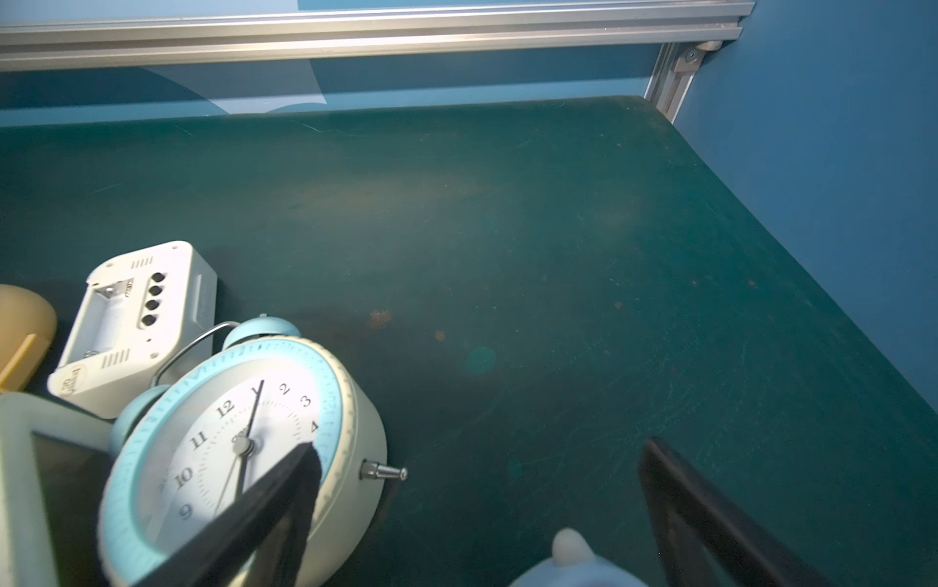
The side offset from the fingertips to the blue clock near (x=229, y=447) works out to 9.0 cm left.
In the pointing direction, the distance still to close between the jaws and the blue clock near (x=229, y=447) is 2.2 cm.
